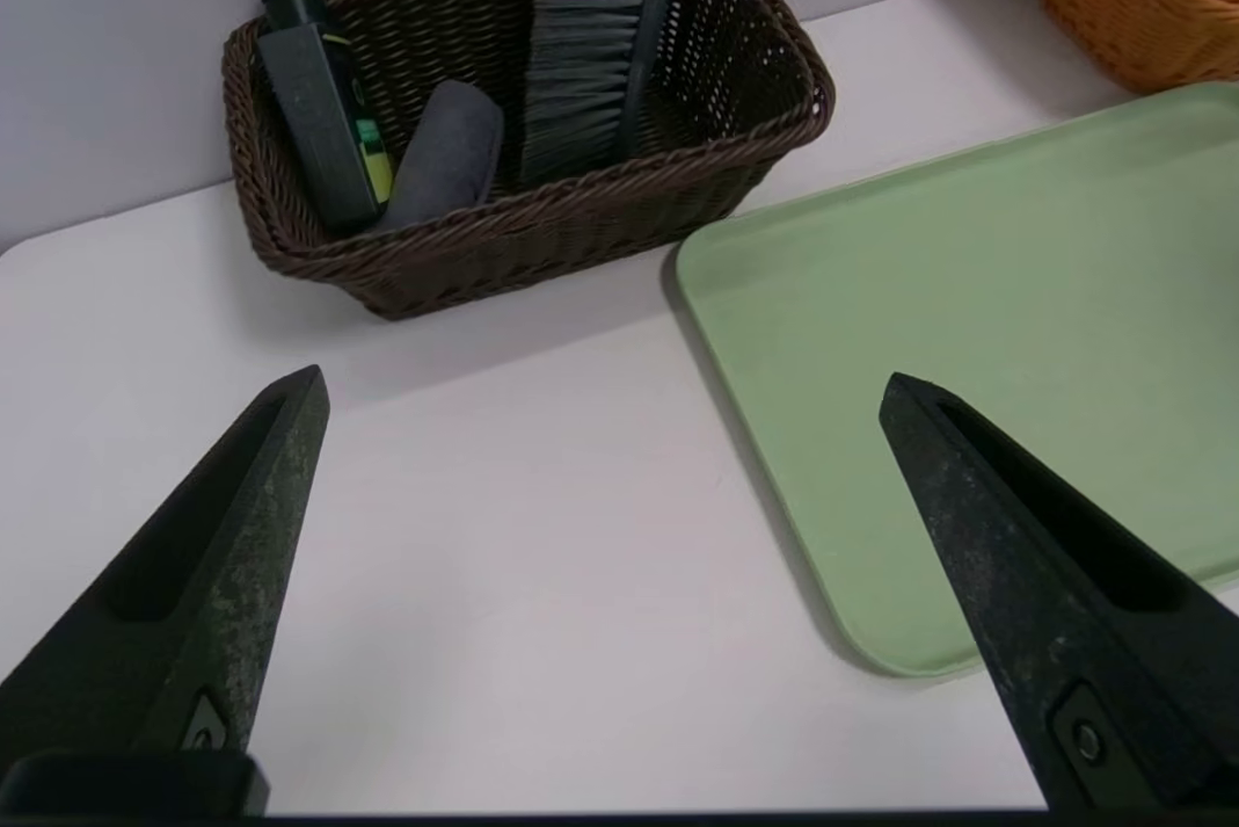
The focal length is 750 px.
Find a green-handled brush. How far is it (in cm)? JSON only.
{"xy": [598, 28], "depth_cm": 40.0}
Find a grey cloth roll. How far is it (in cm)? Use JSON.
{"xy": [443, 175], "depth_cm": 42.0}
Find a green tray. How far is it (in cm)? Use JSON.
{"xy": [1051, 271], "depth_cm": 41.6}
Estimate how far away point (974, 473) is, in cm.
9.7
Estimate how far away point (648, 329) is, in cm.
43.1
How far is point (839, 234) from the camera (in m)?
0.444
